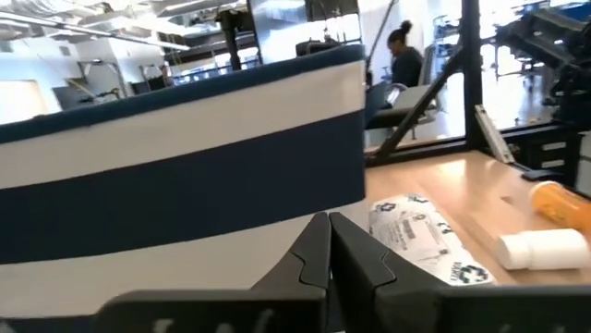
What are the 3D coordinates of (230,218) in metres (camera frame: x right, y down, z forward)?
(-0.048, 0.035, 0.211)

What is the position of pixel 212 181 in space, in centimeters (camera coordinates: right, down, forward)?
(-5.6, 0.8, 19.8)

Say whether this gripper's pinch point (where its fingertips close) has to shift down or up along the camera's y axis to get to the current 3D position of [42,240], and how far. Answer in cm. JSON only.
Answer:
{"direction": "down", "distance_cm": 3.3}

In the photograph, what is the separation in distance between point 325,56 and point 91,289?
10.18 inches

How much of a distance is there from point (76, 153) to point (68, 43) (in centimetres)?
477.8

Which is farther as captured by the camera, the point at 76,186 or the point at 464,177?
the point at 464,177

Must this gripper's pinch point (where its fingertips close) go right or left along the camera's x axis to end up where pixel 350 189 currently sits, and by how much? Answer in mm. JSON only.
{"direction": "right", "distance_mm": 27}

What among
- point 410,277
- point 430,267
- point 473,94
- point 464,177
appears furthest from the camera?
point 473,94

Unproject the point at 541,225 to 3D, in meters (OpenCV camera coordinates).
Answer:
(0.322, 0.074, 0.391)

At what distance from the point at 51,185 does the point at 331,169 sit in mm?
186

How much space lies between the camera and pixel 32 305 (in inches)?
10.17

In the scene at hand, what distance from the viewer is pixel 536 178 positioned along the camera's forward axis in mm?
504

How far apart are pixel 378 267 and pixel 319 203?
146 mm

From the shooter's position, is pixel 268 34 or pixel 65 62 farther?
pixel 65 62

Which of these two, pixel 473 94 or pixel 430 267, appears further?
pixel 473 94

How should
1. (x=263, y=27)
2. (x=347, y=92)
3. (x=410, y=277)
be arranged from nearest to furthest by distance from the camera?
(x=410, y=277)
(x=347, y=92)
(x=263, y=27)

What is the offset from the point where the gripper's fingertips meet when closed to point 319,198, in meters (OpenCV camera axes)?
(0.005, 0.001, 0.100)

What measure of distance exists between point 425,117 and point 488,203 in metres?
0.35

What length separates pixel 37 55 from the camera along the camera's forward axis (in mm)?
3519

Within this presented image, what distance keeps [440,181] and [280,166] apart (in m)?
0.48

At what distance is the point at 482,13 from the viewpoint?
60.7 centimetres

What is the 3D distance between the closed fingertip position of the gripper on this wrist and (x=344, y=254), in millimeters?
30

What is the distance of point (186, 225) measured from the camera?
0.21 meters

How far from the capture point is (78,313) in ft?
0.85

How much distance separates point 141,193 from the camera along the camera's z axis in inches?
7.84

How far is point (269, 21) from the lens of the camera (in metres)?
1.25

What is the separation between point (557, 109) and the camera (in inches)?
27.21
